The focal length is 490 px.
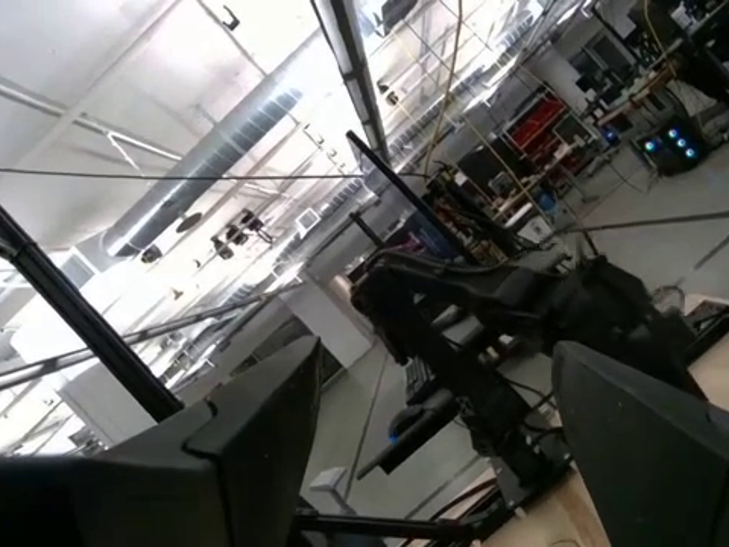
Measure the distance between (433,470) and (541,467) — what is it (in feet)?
9.108

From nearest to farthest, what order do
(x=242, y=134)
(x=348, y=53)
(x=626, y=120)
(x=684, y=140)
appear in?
(x=348, y=53) < (x=242, y=134) < (x=684, y=140) < (x=626, y=120)

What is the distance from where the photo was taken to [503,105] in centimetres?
507.3

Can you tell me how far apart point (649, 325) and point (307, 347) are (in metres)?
0.473

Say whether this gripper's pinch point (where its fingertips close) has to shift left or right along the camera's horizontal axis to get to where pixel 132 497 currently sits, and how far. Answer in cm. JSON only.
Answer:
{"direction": "left", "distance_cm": 3.7}

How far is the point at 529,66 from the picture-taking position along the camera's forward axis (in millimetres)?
5029

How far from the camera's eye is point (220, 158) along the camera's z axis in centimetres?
371.7

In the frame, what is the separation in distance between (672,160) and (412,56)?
2779mm

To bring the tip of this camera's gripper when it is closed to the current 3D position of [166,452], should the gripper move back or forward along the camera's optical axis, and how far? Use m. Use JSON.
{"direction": "back", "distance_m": 0.047}

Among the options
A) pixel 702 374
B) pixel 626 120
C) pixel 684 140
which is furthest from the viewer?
pixel 626 120

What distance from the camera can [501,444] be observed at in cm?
73.9

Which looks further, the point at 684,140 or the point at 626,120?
the point at 626,120

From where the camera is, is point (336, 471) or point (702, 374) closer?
point (702, 374)

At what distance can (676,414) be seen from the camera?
0.220 feet

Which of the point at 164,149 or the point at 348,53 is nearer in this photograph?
the point at 348,53

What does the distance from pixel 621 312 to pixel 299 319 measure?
5.068 m

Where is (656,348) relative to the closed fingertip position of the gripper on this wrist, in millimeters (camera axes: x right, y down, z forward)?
(273, 56, 362)

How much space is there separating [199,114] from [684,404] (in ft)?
13.866

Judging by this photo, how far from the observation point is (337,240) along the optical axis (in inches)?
212.31

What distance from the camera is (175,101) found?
3.571 metres

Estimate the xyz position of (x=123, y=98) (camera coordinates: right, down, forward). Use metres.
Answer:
(-1.517, -1.110, 3.214)

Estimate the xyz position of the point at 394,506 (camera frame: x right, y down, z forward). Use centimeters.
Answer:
(20.3, 156.4, 329.2)

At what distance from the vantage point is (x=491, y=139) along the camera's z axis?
5.083m

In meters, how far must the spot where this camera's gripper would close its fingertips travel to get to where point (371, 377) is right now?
5.273

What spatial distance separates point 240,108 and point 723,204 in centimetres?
348.9

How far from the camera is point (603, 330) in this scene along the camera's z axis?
474 millimetres

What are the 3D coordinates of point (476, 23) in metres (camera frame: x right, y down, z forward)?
(1.144, -2.549, 4.975)
